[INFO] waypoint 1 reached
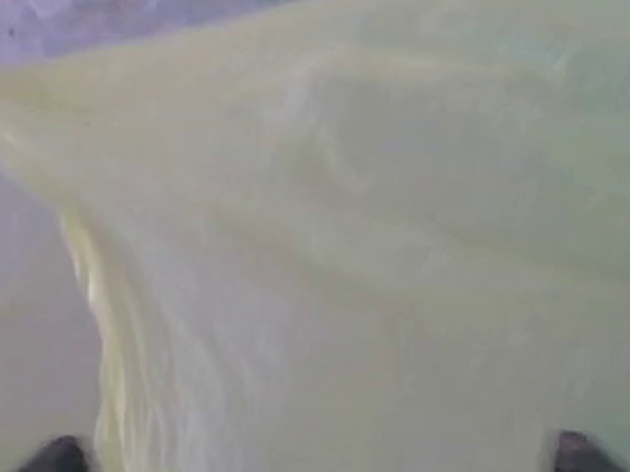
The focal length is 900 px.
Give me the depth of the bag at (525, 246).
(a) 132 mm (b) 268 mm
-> (b) 268 mm
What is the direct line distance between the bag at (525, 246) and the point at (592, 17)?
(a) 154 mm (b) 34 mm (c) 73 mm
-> (c) 73 mm
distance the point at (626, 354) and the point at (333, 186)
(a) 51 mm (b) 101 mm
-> (b) 101 mm
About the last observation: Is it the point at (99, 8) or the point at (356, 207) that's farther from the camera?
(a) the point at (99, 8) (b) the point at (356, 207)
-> (a) the point at (99, 8)
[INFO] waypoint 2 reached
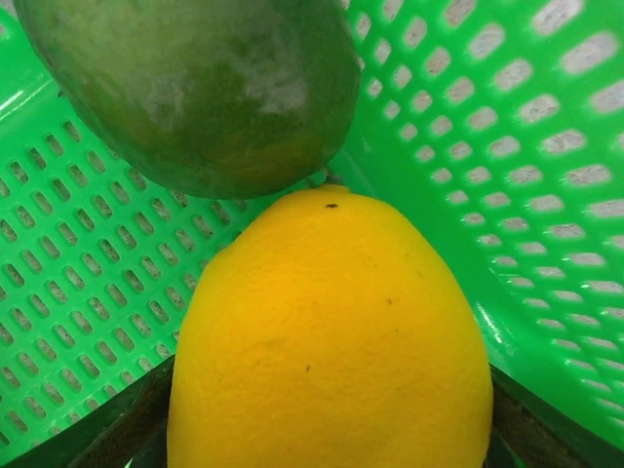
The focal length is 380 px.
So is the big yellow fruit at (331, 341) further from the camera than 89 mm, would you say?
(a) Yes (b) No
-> (b) No
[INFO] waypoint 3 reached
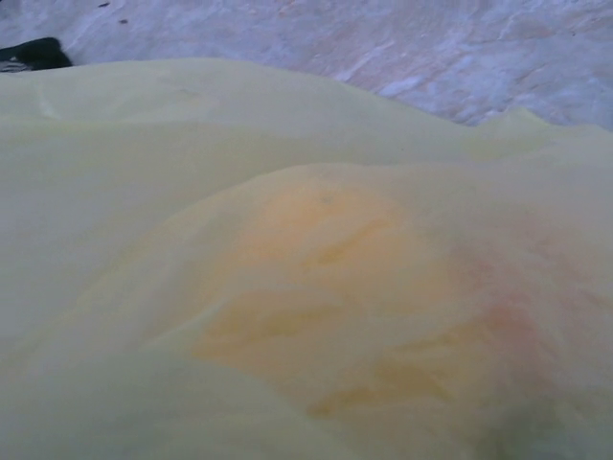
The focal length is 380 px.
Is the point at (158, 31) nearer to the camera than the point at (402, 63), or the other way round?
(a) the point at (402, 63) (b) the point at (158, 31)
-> (a) the point at (402, 63)
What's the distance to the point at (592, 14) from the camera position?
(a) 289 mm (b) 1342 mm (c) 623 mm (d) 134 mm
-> (a) 289 mm
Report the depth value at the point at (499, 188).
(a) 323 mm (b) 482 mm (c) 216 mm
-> (c) 216 mm
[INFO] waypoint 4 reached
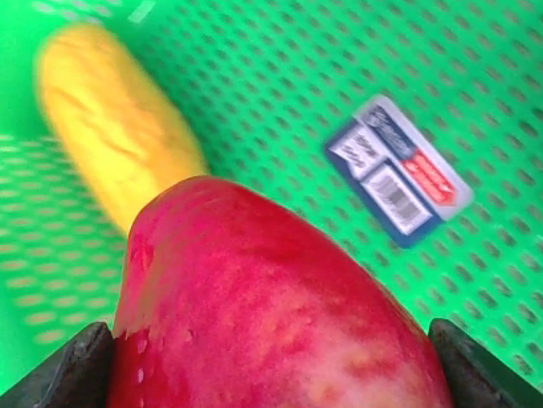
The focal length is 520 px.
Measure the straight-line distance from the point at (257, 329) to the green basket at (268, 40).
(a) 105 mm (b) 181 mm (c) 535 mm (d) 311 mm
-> (b) 181 mm
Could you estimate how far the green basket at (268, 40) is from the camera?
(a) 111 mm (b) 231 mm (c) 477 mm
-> (b) 231 mm
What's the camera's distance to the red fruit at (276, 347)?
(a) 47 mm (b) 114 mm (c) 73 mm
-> (c) 73 mm
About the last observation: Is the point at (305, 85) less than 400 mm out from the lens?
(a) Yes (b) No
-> (a) Yes
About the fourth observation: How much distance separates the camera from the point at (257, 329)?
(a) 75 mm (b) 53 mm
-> (a) 75 mm
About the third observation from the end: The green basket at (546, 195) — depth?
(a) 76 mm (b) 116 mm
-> (a) 76 mm
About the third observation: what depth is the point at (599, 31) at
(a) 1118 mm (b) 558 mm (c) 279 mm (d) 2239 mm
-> (c) 279 mm
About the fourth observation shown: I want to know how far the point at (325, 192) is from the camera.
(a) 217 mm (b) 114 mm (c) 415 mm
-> (a) 217 mm
